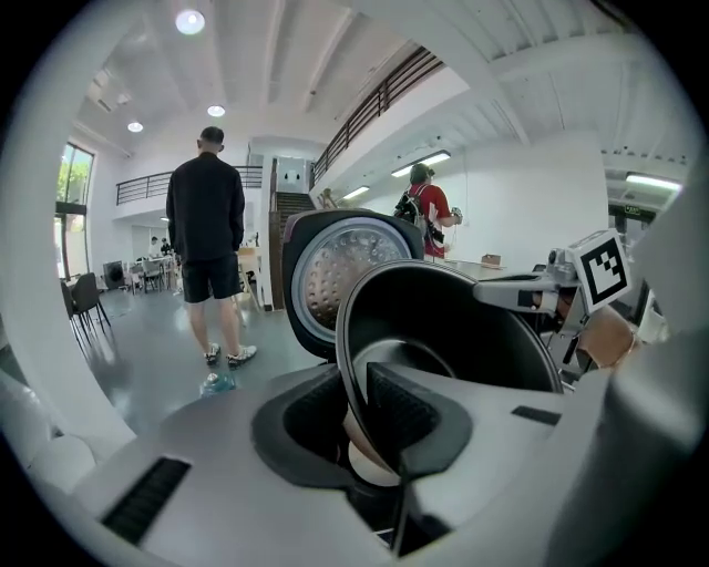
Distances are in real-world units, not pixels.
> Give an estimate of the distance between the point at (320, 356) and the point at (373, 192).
4.669 m
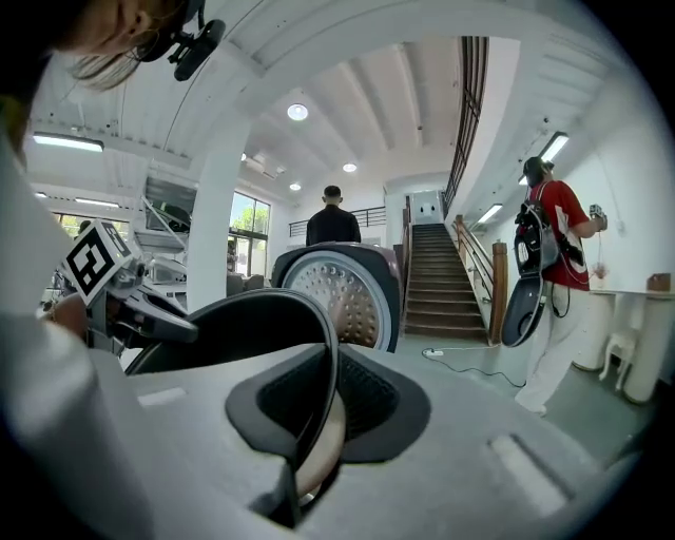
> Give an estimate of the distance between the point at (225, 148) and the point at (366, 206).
5.493 m
